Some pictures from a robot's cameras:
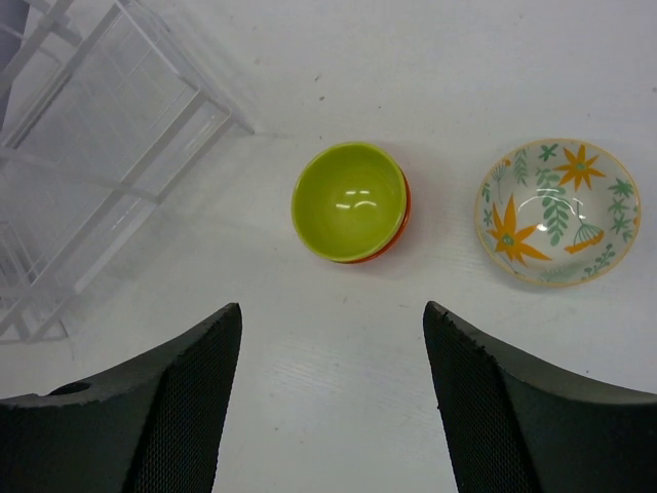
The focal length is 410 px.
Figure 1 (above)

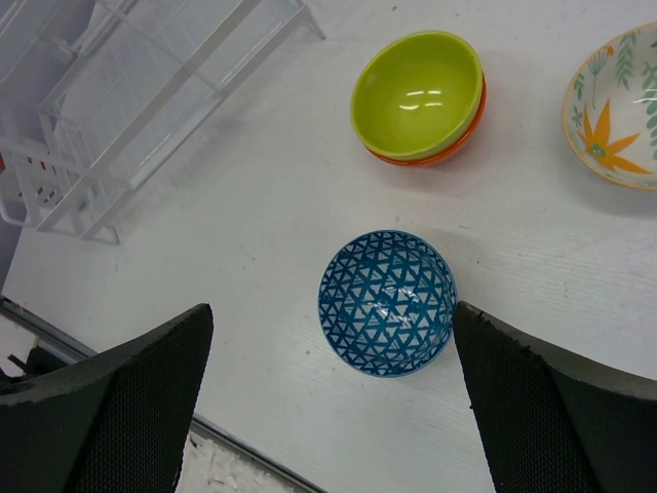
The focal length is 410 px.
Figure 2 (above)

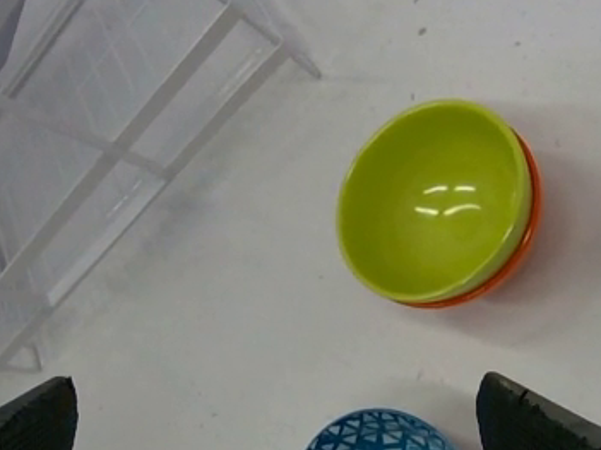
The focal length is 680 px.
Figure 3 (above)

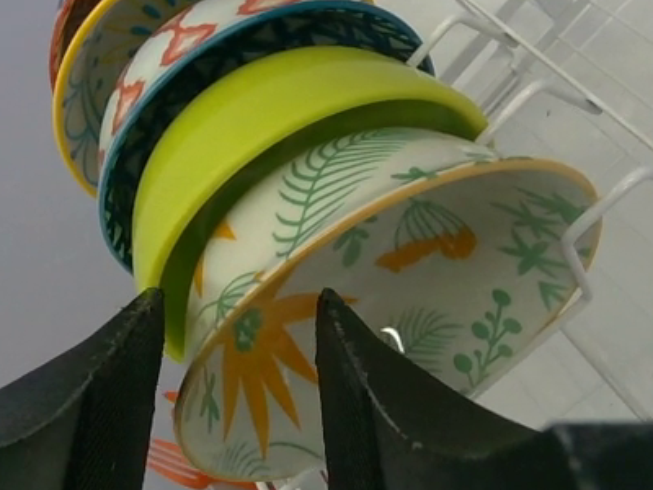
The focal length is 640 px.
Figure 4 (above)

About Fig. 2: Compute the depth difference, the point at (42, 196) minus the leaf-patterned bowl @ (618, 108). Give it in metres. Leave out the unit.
0.239
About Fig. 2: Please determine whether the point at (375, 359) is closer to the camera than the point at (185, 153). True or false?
True
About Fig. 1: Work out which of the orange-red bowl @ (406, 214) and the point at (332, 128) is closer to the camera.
orange-red bowl @ (406, 214)
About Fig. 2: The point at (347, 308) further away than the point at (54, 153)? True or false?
False
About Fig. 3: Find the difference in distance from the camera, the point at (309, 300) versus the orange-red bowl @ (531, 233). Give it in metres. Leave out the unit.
0.133
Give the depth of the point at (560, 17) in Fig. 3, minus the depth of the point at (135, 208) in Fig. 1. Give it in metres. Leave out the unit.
-0.115
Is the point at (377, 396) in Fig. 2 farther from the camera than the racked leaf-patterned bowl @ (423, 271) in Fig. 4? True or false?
True
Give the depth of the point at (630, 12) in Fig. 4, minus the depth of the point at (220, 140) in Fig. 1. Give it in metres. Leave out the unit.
-0.082
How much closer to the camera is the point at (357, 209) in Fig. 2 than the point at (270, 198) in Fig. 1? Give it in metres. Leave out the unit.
0.063
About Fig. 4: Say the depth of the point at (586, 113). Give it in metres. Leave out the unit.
0.428
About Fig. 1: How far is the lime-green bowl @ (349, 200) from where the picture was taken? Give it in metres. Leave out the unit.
0.405
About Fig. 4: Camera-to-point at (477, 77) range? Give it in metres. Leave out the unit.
0.447
